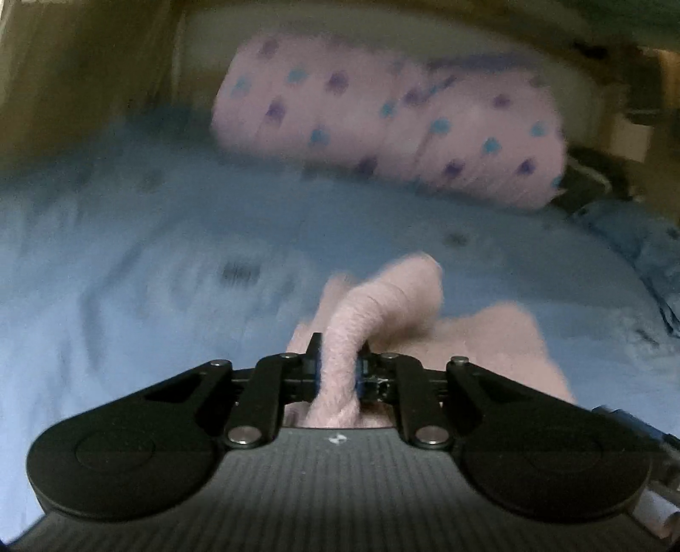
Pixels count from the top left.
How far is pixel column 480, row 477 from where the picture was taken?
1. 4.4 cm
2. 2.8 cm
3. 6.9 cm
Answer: 1. 4.4 cm
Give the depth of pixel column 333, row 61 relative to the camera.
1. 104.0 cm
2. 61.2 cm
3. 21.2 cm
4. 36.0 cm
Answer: 2. 61.2 cm
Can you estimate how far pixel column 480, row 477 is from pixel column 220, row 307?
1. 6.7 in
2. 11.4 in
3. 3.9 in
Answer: 2. 11.4 in
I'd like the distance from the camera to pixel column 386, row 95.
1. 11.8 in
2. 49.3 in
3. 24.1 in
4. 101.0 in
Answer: 3. 24.1 in
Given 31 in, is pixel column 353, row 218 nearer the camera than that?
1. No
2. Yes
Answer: 2. Yes
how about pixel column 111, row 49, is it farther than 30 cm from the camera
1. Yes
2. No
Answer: 1. Yes
